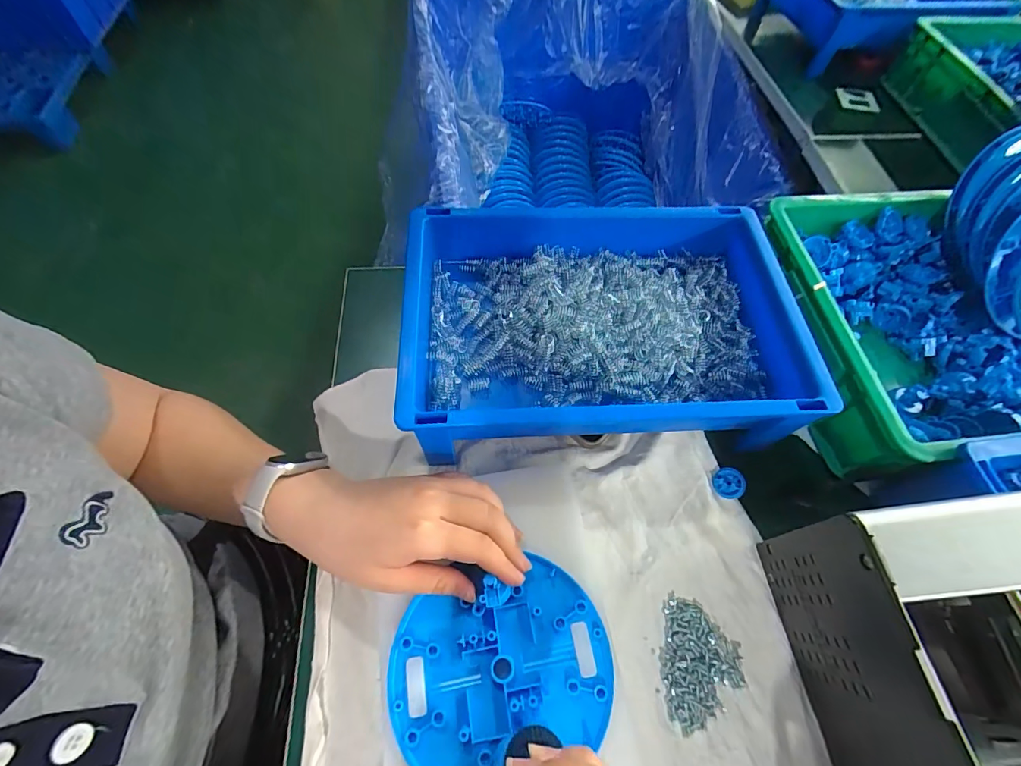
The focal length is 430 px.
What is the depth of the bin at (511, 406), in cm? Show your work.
Edges: (393, 411), (842, 406)
Physical size ≈ 38.6 cm
Size in pixels = √((842 - 393)² + (411 - 406)²) = 449 px
Depth = focal length × physical size / size in pixels = 430 × 38.6 / 449 = 37.0 cm
